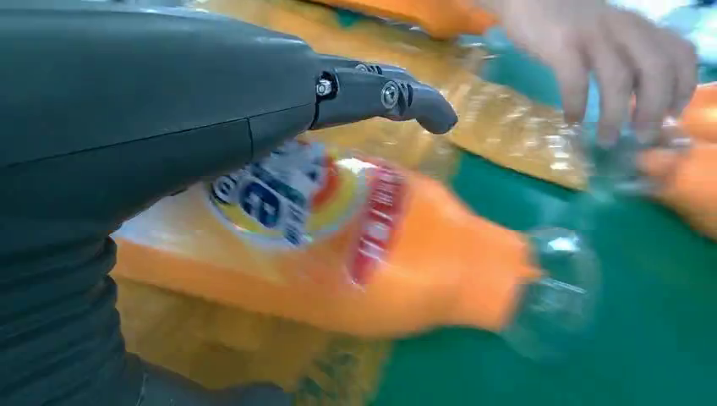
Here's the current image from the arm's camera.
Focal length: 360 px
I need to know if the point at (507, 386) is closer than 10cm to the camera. No
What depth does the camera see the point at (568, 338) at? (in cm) 22.2cm
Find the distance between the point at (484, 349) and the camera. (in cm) 20.8cm
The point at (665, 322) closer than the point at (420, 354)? No
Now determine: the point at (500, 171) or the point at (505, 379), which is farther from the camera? The point at (500, 171)
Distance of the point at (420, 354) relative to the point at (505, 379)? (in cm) 4.8cm
